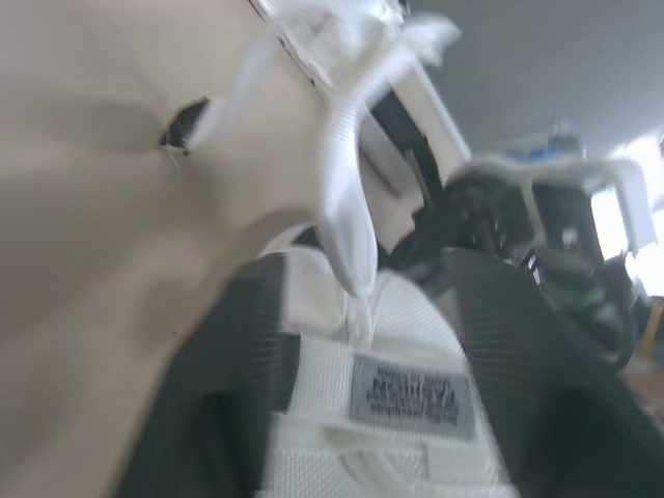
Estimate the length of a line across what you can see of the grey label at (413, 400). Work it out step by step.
Actual span ≈ 1.6 cm
Endpoints: (407, 430), (420, 369)
Span in pixels = √((420 − 407)² + (430 − 369)²) = 62 px
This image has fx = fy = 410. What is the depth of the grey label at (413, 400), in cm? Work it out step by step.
Distance = focal length × actual span / span in pixels = 410 × 1.6 / 62 = 10.6 cm
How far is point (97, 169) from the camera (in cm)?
14.3
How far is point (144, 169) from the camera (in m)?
0.159
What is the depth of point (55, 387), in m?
0.108
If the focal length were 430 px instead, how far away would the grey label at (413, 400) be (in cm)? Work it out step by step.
Distance = focal length × actual span / span in pixels = 430 × 1.6 / 62 = 11.1 cm
